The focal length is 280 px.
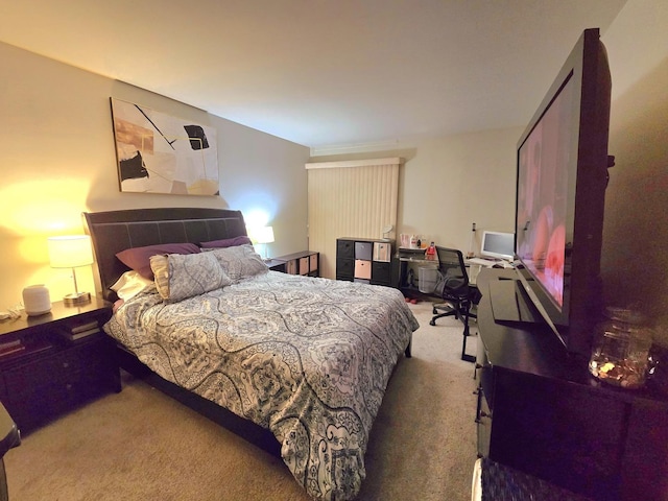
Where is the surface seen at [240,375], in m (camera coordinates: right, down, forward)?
(-0.50, 0.67, 1.51)

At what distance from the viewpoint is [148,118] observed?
2.65 meters

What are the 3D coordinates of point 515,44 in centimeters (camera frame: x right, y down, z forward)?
(118, -135, 185)

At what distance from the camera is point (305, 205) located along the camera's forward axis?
5156 millimetres

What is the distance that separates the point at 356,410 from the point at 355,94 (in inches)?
102

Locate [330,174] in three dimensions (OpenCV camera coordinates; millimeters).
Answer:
(-64, -1327, 4949)

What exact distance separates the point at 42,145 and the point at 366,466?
311 cm

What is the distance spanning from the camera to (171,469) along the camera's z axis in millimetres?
1527

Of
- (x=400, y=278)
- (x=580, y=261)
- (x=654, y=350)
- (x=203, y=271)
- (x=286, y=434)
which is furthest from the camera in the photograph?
(x=400, y=278)

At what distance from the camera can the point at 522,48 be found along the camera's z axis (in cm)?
189

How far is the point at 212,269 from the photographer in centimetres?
248

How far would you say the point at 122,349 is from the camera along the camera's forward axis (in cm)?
221

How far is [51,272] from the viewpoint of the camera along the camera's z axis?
87.3 inches

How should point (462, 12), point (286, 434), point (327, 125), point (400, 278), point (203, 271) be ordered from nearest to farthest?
1. point (286, 434)
2. point (462, 12)
3. point (203, 271)
4. point (327, 125)
5. point (400, 278)

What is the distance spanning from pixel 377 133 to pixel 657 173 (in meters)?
3.31

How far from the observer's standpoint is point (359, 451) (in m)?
1.30

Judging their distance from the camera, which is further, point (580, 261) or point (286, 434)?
point (286, 434)

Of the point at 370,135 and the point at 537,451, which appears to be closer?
the point at 537,451

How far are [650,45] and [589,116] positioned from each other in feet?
3.37

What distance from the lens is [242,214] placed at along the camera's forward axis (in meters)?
3.74

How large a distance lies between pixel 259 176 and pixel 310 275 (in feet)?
6.06

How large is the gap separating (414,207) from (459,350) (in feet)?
7.79
